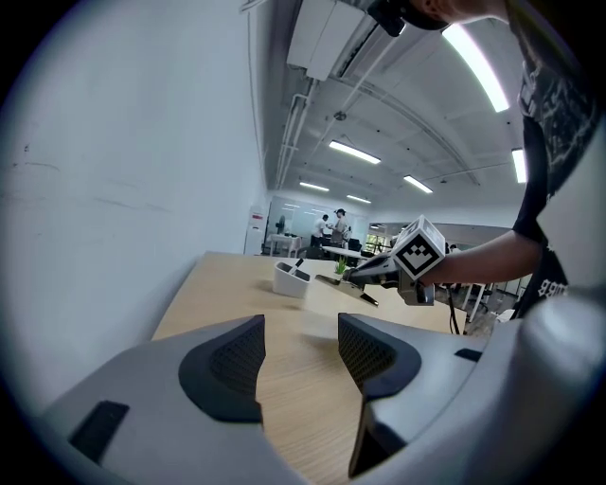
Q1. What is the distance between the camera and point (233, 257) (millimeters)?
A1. approximately 800 mm

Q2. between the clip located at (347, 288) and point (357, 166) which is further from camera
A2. point (357, 166)

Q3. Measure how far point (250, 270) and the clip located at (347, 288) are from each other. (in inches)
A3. approximately 18.4 in

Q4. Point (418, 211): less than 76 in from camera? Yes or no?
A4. no

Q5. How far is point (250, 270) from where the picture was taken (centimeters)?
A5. approximately 62.8 cm

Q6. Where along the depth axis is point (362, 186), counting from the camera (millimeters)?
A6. approximately 5136 mm

